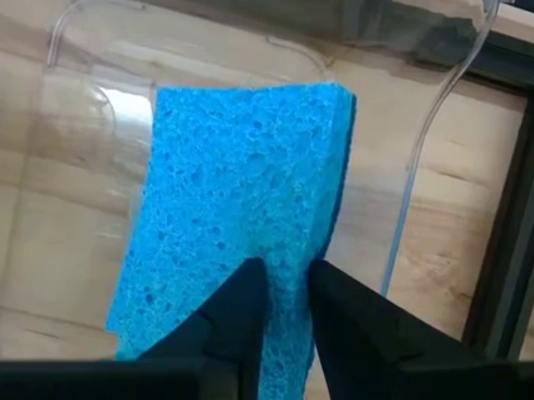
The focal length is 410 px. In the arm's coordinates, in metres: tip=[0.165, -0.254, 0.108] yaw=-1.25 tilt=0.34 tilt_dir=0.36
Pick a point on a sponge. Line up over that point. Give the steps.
Sponge: pixel (241, 198)
Where the gripper would land: (287, 277)
Offset right in the image ≈ -0.013 m
Offset up in the image ≈ 0.021 m
Image right, in the arm's axes = (cos(yaw), sin(yaw)) = (cos(-1.25), sin(-1.25)) = (0.315, -0.949)
Image up, in the arm's axes = (-sin(yaw), cos(yaw)) = (0.949, 0.315)
Move = offset right · image right + offset up · image up = -0.013 · (0.315, -0.949) + 0.021 · (0.949, 0.315) = (0.016, 0.019) m
Target = tip + move = (0.165, -0.254) + (0.016, 0.019) = (0.181, -0.235) m
Length of the move = √(0.016² + 0.019²) = 0.025 m
Lined up already (within 0.02 m)? 0.025 ≥ 0.02, so no
